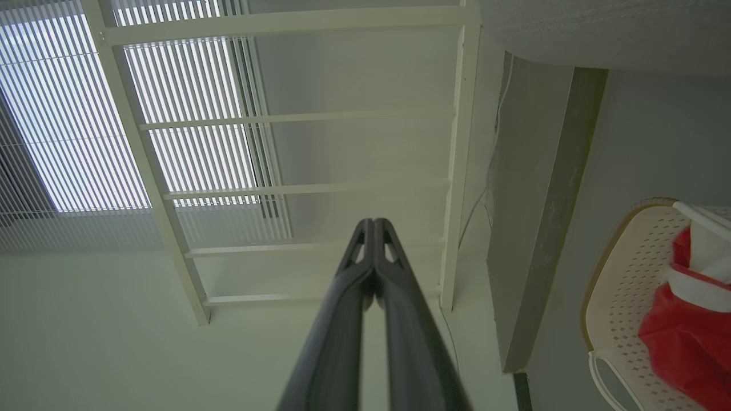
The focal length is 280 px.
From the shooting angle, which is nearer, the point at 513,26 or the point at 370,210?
the point at 513,26

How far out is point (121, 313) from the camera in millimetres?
1056

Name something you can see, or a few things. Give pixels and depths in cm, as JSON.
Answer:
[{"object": "basket", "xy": [622, 296], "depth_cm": 42.3}]

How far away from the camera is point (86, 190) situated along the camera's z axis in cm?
112.1

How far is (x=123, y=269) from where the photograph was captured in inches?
44.60

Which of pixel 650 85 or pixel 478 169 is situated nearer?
pixel 650 85

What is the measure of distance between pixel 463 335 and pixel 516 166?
0.586m

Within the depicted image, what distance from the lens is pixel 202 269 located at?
1081mm

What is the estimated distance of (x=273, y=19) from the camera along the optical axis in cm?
62.1

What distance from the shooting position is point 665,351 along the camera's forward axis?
0.374 meters

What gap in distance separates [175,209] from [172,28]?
503mm

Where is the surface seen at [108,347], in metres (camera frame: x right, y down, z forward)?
(-0.969, 0.534, 1.001)

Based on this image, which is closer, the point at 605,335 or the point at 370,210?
the point at 605,335

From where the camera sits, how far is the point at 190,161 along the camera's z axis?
0.956 meters

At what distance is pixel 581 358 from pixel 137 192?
1593mm

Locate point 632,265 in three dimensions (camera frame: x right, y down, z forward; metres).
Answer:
(0.403, 0.090, 0.401)

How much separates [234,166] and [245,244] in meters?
0.340

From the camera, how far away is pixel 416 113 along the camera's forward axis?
71.0 cm
